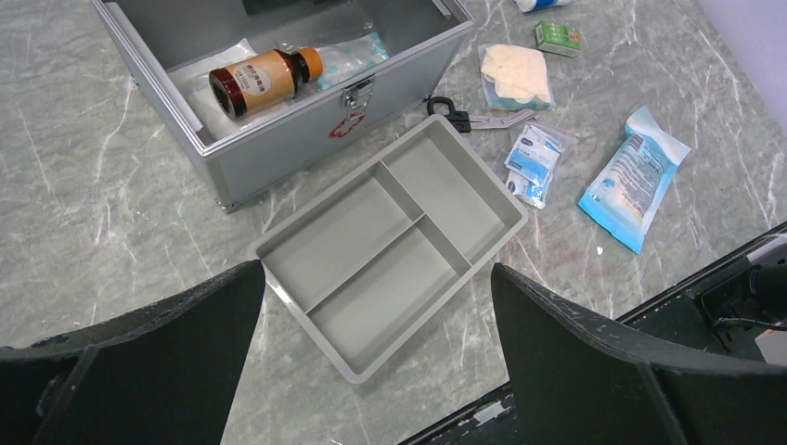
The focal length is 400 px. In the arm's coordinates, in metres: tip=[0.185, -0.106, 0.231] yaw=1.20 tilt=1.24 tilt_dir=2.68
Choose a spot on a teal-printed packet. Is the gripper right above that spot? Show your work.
Teal-printed packet: at (624, 195)
Going straight down, the gripper lands at: (319, 326)
Gap right in the image ≈ 0.345 m
Gap up in the image ≈ 0.162 m
Image right, in the arm's axes = (cos(yaw), sin(yaw)) = (cos(1.20), sin(1.20)) = (0.362, 0.932)
Image up, in the arm's axes = (-sin(yaw), cos(yaw)) = (-0.932, 0.362)
Move = gap right × image right + gap up × image up = 0.345 × (0.362, 0.932) + 0.162 × (-0.932, 0.362) = (-0.026, 0.380) m
Target = tip + move = (0.185, -0.106) + (-0.026, 0.380) = (0.159, 0.274) m
Length of the move = √((-0.026)² + 0.380²) = 0.381 m
Lined up (within 0.02 m)? 0.381 ≥ 0.02, so no
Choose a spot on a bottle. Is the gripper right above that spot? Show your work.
Bottle: at (252, 83)
Going straight down, the gripper lands at: (319, 326)
Gap right in the image ≈ -0.076 m
Gap up in the image ≈ 0.195 m
Image right, in the arm's axes = (cos(yaw), sin(yaw)) = (cos(1.20), sin(1.20)) = (0.362, 0.932)
Image up, in the arm's axes = (-sin(yaw), cos(yaw)) = (-0.932, 0.362)
Move = gap right × image right + gap up × image up = -0.076 × (0.362, 0.932) + 0.195 × (-0.932, 0.362) = (-0.209, 0.000) m
Target = tip + move = (0.185, -0.106) + (-0.209, 0.000) = (-0.024, -0.106) m
Length of the move = √((-0.209)² + 0.000²) = 0.209 m
Lined up (within 0.02 m)? 0.209 ≥ 0.02, so no
